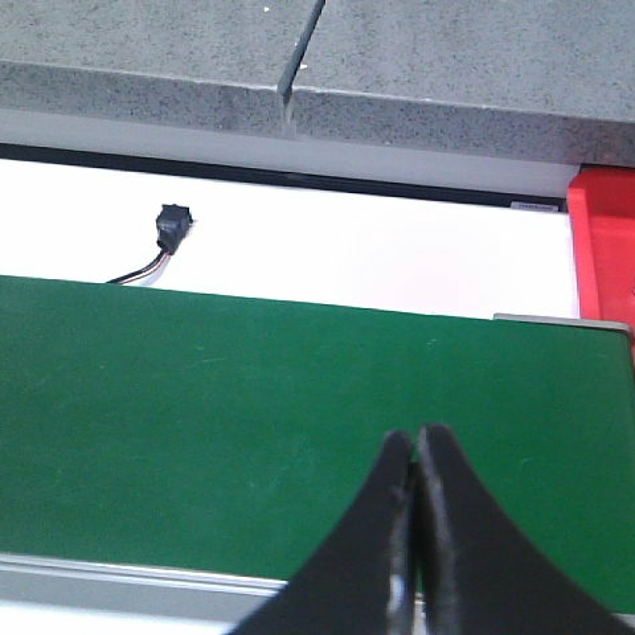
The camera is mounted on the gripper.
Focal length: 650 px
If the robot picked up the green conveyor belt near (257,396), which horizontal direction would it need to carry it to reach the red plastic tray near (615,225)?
right
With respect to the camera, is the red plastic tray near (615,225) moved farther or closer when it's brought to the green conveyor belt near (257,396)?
closer
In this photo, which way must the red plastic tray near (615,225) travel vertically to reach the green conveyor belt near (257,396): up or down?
down
